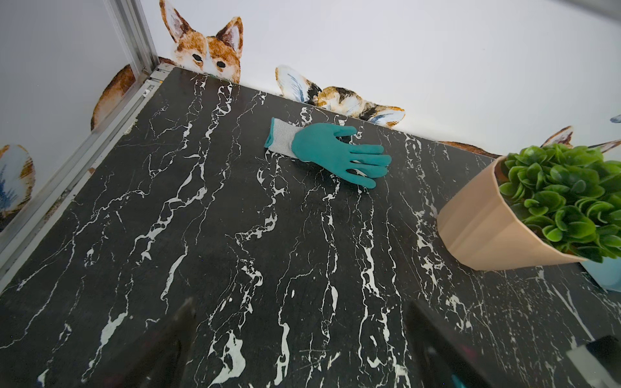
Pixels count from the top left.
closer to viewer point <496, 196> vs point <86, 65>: Point <496, 196>
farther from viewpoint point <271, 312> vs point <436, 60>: Point <436, 60>
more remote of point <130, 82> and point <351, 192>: Point <130, 82>
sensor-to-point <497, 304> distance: 32.2 cm
